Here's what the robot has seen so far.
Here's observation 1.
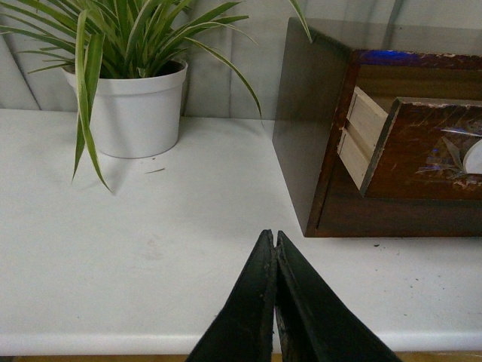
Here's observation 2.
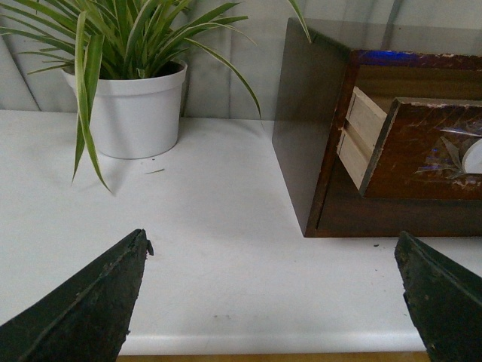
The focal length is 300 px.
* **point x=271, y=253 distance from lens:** 331 mm
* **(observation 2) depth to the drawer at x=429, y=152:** 211 mm
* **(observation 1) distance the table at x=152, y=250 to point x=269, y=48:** 406 mm
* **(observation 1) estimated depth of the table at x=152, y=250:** 324 mm
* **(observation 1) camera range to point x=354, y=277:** 309 mm
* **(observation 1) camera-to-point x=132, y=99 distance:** 406 mm
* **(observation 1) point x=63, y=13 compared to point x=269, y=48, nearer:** Point x=63, y=13
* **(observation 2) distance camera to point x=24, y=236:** 328 mm
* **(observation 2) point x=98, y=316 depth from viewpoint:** 71 mm
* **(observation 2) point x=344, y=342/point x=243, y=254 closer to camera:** Point x=344, y=342
